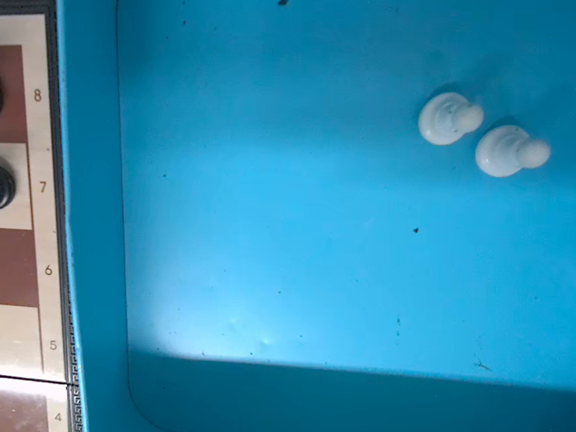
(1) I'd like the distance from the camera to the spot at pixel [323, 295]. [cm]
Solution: 18.5 cm from the camera.
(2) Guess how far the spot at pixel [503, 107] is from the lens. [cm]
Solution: That's 17.9 cm.
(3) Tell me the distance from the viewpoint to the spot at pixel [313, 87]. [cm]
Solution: The depth is 17.2 cm.
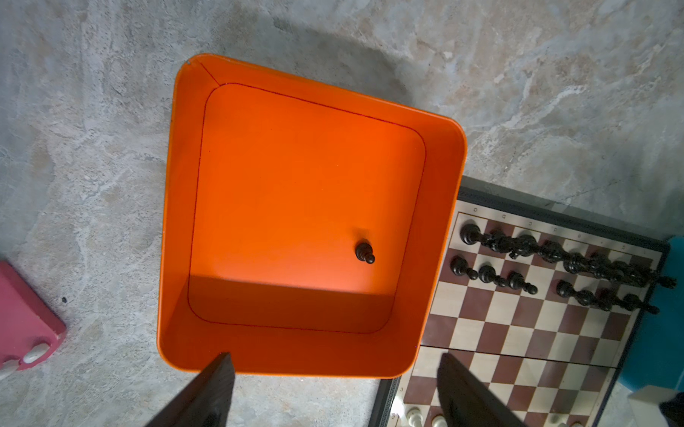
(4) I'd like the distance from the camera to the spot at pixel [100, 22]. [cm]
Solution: 17.0 cm from the camera.
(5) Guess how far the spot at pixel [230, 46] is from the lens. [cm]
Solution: That's 18.9 cm.
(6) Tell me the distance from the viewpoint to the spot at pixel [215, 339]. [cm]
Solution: The depth is 19.6 cm.
